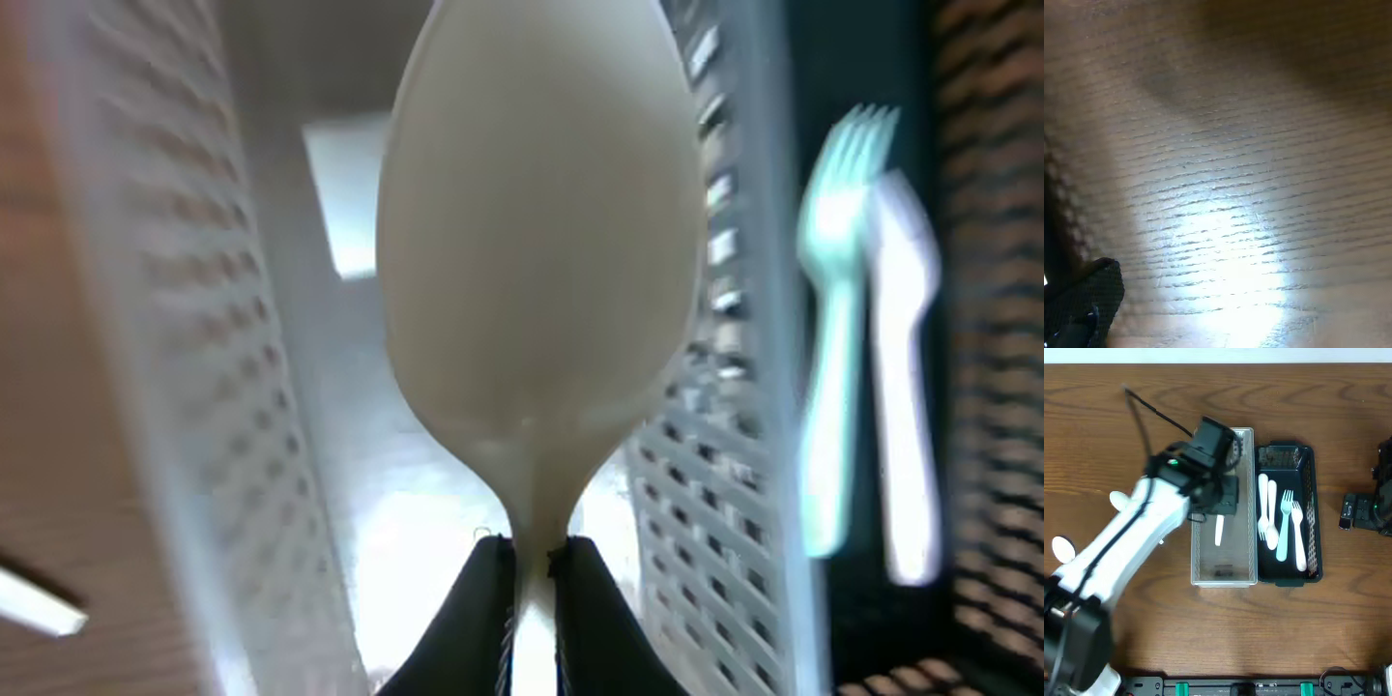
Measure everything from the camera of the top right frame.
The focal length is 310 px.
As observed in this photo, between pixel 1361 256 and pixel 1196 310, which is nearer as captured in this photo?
pixel 1361 256

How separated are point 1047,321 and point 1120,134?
0.349 feet

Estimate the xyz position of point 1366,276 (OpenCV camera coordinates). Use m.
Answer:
(0.085, 0.058, 0.168)

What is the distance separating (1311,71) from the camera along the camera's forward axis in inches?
5.63

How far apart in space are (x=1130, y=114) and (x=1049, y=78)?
0.041 meters

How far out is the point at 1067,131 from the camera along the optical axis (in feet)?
0.558

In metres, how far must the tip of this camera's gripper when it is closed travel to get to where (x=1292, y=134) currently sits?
0.083

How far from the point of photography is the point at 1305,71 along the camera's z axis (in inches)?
5.64

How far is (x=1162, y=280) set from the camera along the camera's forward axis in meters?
0.188

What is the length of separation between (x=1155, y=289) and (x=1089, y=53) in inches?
5.14

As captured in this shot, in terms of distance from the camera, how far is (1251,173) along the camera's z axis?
0.530ft

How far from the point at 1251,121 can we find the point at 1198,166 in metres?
0.036

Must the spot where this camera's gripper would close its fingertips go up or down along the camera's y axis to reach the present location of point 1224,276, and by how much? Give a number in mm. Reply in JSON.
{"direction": "down", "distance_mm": 25}

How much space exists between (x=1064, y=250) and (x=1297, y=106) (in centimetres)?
15.0

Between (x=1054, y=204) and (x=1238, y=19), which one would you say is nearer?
(x=1238, y=19)

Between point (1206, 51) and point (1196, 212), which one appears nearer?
point (1206, 51)

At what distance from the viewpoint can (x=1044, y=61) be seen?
0.529 feet

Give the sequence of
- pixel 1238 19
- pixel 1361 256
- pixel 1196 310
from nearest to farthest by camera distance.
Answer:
pixel 1238 19 → pixel 1361 256 → pixel 1196 310

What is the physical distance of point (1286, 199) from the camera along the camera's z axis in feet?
0.534

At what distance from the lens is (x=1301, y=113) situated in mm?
149

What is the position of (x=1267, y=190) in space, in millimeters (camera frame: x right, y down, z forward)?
(27, 9, 163)

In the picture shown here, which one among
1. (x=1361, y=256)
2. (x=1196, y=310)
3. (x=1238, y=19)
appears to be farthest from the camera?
(x=1196, y=310)

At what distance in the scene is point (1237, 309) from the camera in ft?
0.613

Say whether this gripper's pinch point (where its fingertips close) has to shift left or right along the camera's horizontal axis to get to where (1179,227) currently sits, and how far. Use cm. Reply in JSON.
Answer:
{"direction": "left", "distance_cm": 3.5}

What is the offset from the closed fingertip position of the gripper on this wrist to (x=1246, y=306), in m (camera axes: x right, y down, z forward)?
(0.003, 0.044, 0.092)

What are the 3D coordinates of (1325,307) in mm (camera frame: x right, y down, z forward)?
(64, 79, 178)

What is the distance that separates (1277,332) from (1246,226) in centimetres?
7.3
